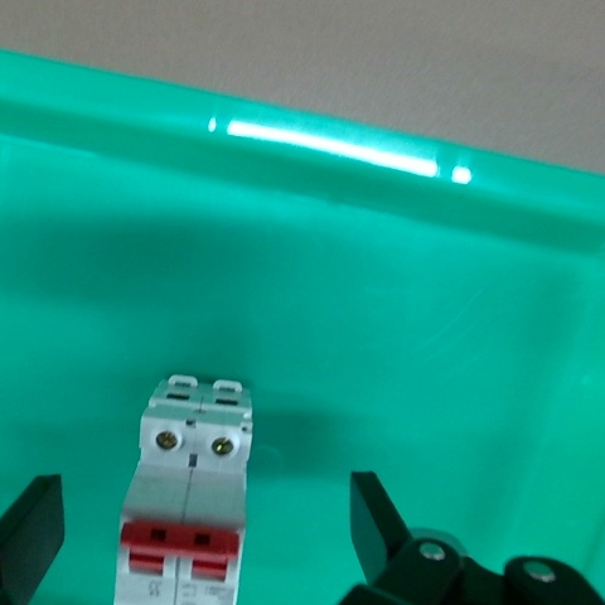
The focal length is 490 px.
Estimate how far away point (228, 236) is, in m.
0.183
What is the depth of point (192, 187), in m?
0.180
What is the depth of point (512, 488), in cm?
19.9
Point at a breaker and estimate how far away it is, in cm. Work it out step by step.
Pixel: (190, 506)
Opposite edges: (129, 488), (244, 498)
Span in pixels = √((244 - 129)² + (498 - 488)²) = 115 px
True span ≈ 3.4 cm
Distance = focal length · true span / span in pixels = 490 · 3.4 / 115 = 14.5 cm
